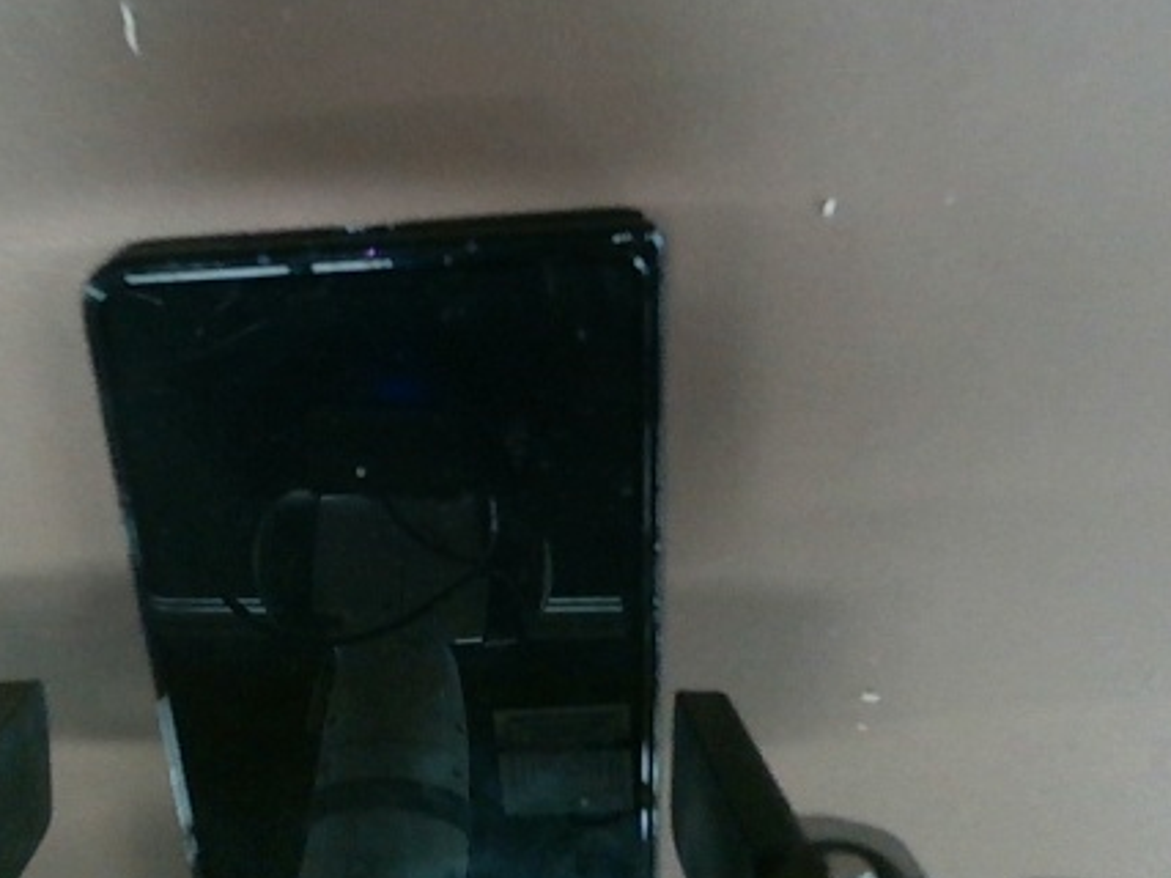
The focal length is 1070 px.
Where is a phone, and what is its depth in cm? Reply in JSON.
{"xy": [382, 432], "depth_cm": 12.8}
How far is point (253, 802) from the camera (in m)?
0.147
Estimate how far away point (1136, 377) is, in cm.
14.5
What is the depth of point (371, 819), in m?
0.145
